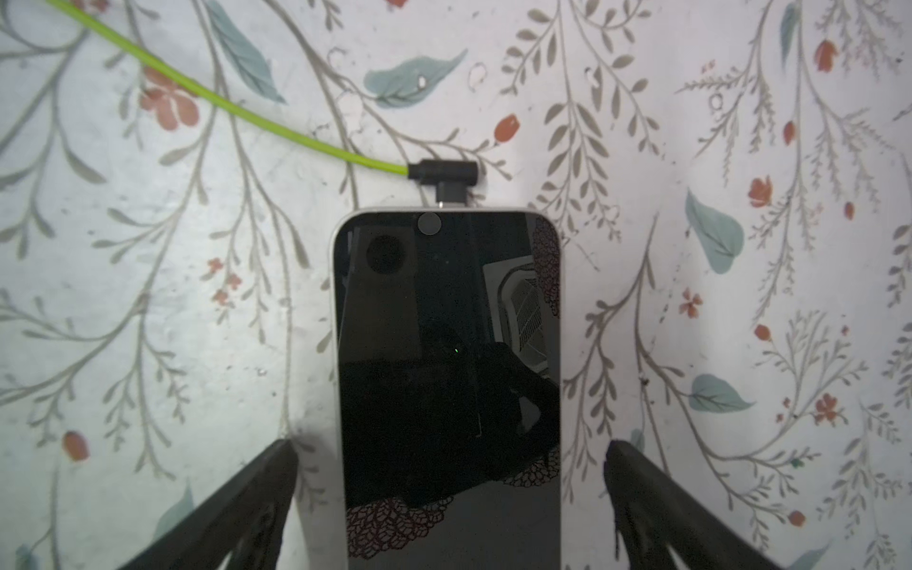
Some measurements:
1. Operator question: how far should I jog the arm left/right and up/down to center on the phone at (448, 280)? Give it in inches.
left by 0.1 and up by 1.7
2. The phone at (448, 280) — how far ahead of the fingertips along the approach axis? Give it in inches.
1.1
